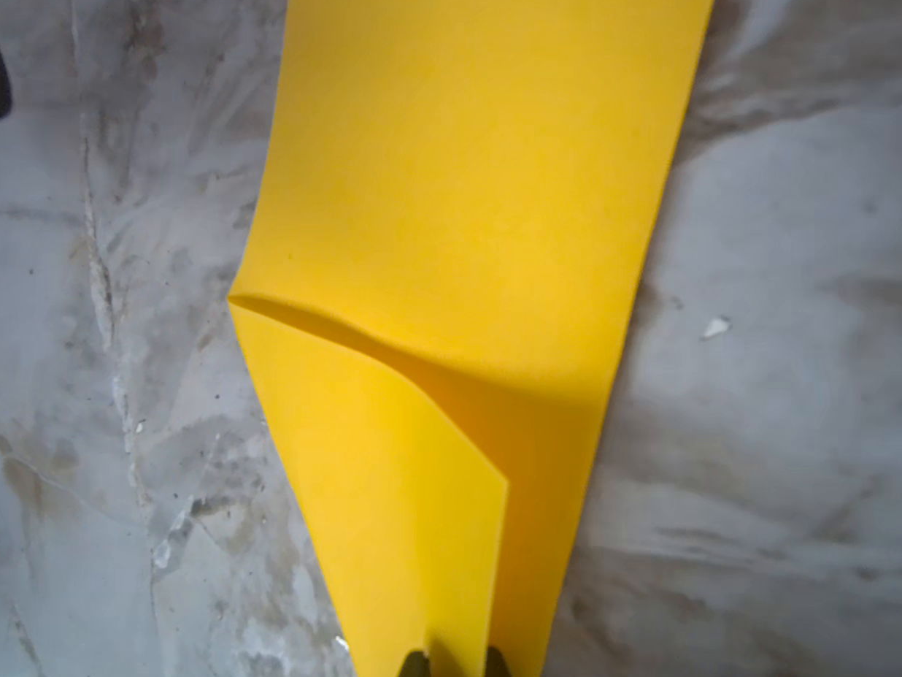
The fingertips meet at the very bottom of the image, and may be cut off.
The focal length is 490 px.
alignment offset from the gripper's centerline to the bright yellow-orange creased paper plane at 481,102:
right by 0.01 meters, up by 0.09 meters
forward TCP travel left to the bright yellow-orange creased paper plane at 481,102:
0.05 meters
